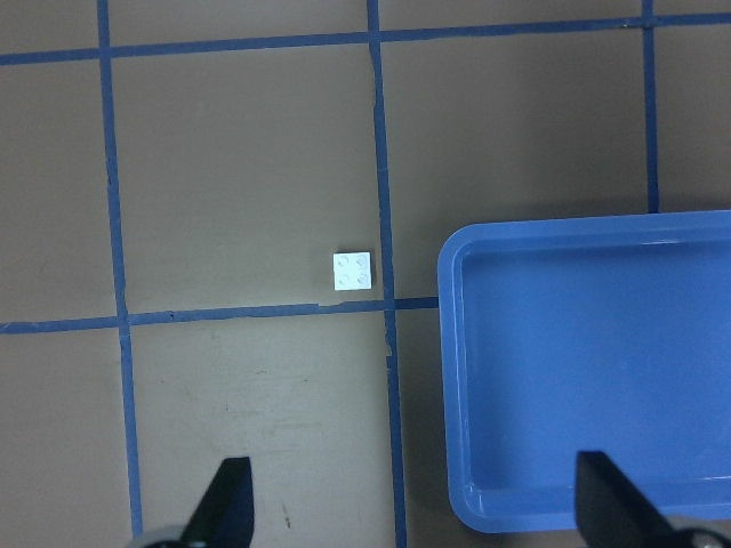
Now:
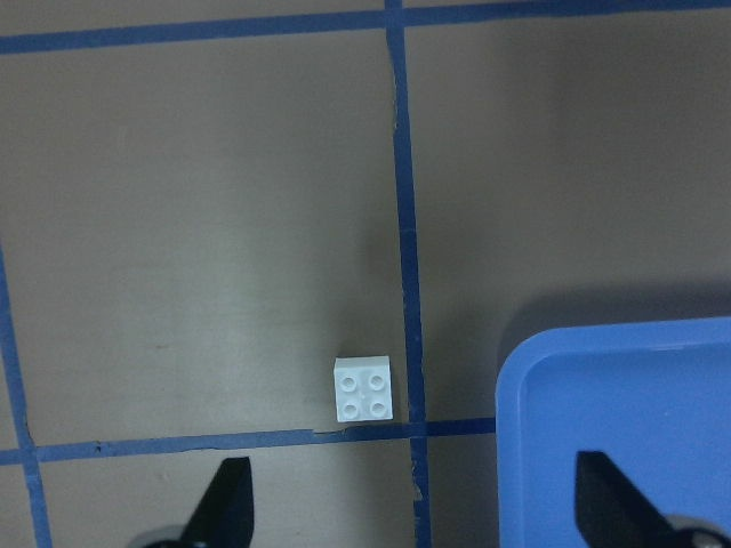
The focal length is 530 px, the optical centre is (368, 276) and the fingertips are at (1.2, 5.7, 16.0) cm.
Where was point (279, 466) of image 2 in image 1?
[294, 329]
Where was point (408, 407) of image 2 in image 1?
[383, 288]
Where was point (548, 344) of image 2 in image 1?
[472, 233]
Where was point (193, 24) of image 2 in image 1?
[249, 39]
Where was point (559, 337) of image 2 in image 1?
[478, 228]
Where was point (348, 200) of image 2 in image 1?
[344, 149]
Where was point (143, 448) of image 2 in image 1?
[202, 315]
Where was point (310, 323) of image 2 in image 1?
[317, 230]
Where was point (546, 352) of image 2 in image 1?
[471, 238]
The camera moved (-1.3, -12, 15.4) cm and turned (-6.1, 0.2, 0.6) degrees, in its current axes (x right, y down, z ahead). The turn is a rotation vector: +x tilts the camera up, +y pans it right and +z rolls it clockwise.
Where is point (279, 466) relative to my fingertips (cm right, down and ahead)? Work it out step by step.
In image 1: (294, 329)
Lens distortion: small
With the camera's turn undone = (294, 329) rotated by (6.1, -0.2, -0.6) degrees = (293, 273)
Disparity in y = 273 - 466 = -193 px
Pixels from centre = 273 - 276 = -3 px
Depth = (focal length * move down - pixels from centre * move ahead) / disparity = (530 * (-12) - (-3) * 15.4) / (-193) = (-6360 - (-46.2)) / (-193) = -6313.8 / (-193) = 32.7 cm
Right of the camera = (x - centre x) * depth / focal length = (279 - 368) * 32.7 / 530 = -5.5 cm
Down from the camera = (y - centre y) * depth / focal length = (466 - 276) * 32.7 / 530 = 11.7 cm
From the fingertips = (right, down, depth) - fingertips = (-5.5, 11.7, 32.7) - (1.2, 5.7, 16.0) = (-6.7, 6.0, 16.7) cm
Is that point where the fingertips would close? no
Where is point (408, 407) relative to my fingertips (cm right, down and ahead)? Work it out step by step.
In image 1: (383, 288)
Lens distortion: small
With the camera's turn undone = (383, 288) rotated by (6.1, -0.2, -0.6) degrees = (381, 231)
Disparity in y = 231 - 407 = -176 px
Pixels from centre = 231 - 276 = -45 px
Depth = (focal length * move down - pixels from centre * move ahead) / disparity = (530 * (-12) - (-45) * 15.4) / (-176) = (-6360 - (-693)) / (-176) = -5667 / (-176) = 32.2 cm
Right of the camera = (x - centre x) * depth / focal length = (408 - 368) * 32.2 / 530 = 2.4 cm
Down from the camera = (y - centre y) * depth / focal length = (407 - 276) * 32.2 / 530 = 8.0 cm
From the fingertips = (right, down, depth) - fingertips = (2.4, 8.0, 32.2) - (1.2, 5.7, 16.0) = (1.2, 2.3, 16.2) cm
Is that point where the fingertips would close? no
